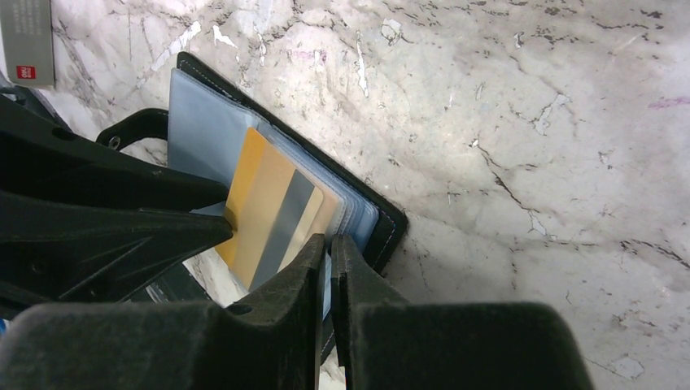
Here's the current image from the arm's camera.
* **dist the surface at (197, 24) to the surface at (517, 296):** 19.6 centimeters
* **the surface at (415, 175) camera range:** 13.1 centimeters
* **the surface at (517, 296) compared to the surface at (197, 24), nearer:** the surface at (517, 296)
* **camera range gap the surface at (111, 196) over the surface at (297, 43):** 3.0 centimeters
